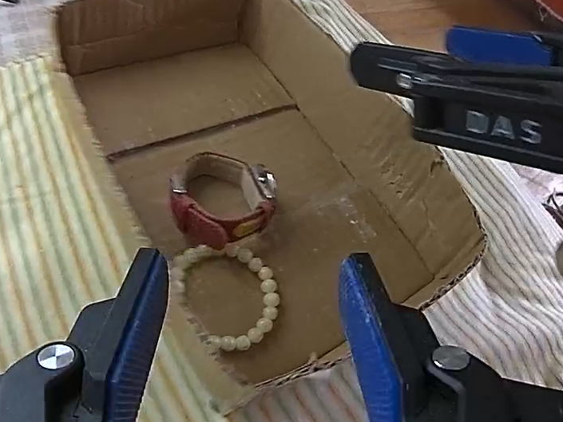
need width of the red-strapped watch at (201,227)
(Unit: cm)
5.5 cm

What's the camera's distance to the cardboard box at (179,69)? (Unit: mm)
356 mm

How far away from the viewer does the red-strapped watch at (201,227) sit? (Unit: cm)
25.0 cm

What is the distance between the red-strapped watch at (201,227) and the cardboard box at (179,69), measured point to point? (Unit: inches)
5.8 in

